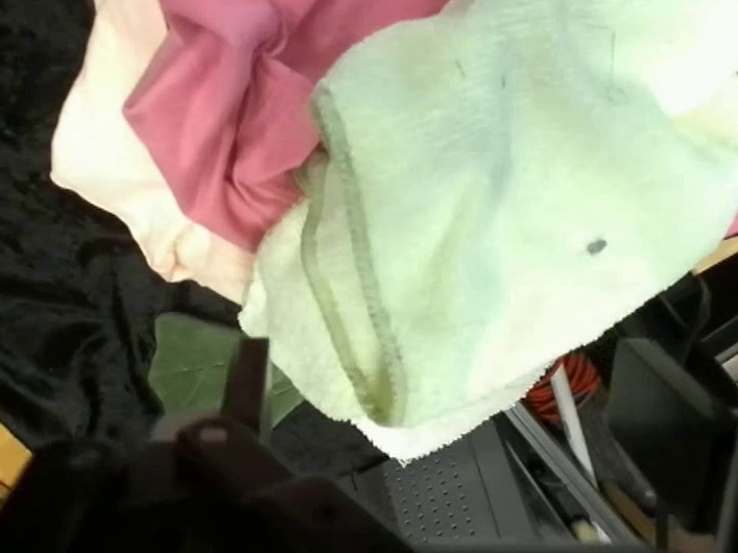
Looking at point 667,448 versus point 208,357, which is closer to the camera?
point 667,448

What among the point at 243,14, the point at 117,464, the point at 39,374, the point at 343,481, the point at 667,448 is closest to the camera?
the point at 117,464

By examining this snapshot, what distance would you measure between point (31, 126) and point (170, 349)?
0.14m

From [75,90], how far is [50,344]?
0.19m

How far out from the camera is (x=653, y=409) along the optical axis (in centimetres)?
15.3

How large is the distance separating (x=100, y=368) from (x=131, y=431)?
4.8 cm

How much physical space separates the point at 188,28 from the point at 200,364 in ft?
0.78

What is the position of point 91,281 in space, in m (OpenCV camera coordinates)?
(-0.156, 0.003, 0.417)

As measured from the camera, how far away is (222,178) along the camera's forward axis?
235 mm

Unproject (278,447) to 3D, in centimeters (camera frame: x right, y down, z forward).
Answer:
(-5.7, 10.7, 47.7)

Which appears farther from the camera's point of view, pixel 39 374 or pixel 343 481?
pixel 343 481

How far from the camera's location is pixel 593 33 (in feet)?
0.66

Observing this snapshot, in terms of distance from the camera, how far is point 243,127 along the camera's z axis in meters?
0.23

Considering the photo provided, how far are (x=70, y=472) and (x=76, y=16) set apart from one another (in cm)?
31.3

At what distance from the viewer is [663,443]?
149 mm

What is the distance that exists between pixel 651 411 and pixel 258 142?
0.430 ft

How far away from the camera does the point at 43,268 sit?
1.360ft

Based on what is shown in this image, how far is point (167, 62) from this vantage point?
217mm

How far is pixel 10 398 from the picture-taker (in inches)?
17.57

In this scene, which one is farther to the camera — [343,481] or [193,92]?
[343,481]

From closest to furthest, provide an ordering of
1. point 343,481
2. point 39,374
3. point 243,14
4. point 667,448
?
point 667,448
point 243,14
point 39,374
point 343,481

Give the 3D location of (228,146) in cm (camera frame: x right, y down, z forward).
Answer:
(-4.3, -3.9, 22.8)

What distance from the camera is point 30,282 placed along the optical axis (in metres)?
0.42
